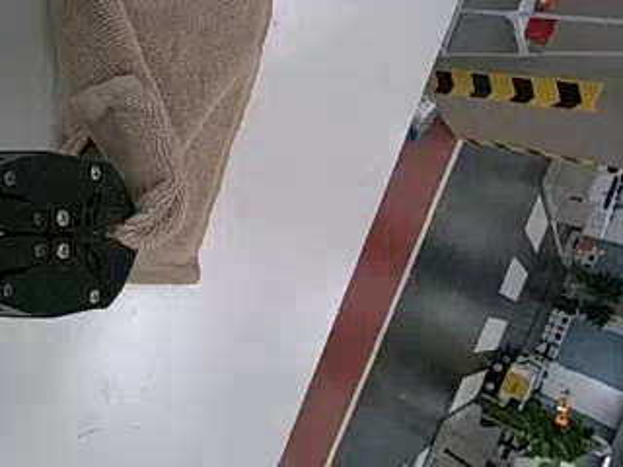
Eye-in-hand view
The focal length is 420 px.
(1) Which is nearer to us in this shot, the spot at pixel <320, 106> or the spot at pixel <608, 261>?
a) the spot at pixel <608, 261> b) the spot at pixel <320, 106>
Solution: b)
(2) Which is nearer to us in this shot, the spot at pixel <141, 331> or the spot at pixel <472, 32>?
a) the spot at pixel <141, 331> b) the spot at pixel <472, 32>
Solution: a)
(3) Which is nearer to us in this shot, the spot at pixel <585, 158> or the spot at pixel <343, 275>?
a) the spot at pixel <343, 275> b) the spot at pixel <585, 158>
Solution: a)
(4) What's the spatial distance between the spot at pixel <343, 275> and the spot at pixel <608, 261>?
a) 48.9 ft b) 103.3 ft c) 218.2 ft d) 460.9 ft
Solution: a)
